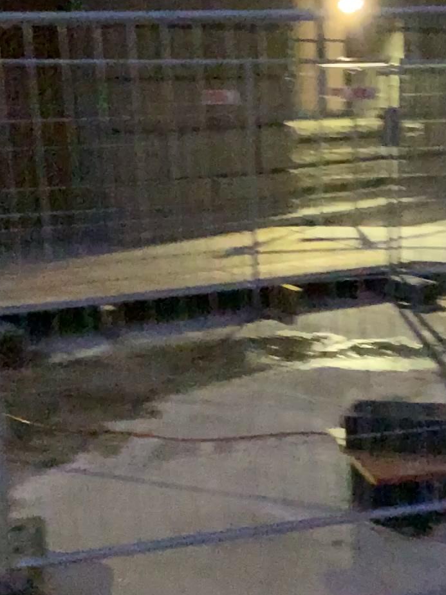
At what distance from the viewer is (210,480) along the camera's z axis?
4.44 m

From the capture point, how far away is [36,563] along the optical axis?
3809mm

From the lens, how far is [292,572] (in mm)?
3618

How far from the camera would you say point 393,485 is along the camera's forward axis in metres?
3.94

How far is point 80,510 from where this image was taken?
13.9 ft
